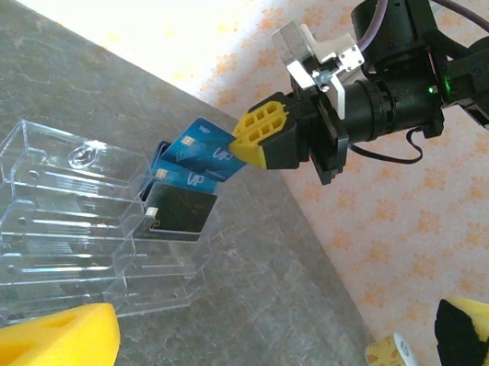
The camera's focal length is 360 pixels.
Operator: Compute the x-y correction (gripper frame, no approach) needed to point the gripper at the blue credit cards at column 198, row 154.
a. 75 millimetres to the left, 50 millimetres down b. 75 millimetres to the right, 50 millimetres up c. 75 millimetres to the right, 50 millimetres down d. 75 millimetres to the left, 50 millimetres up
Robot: a.
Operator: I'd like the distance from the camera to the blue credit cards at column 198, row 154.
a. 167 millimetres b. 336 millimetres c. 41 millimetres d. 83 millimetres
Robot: b.
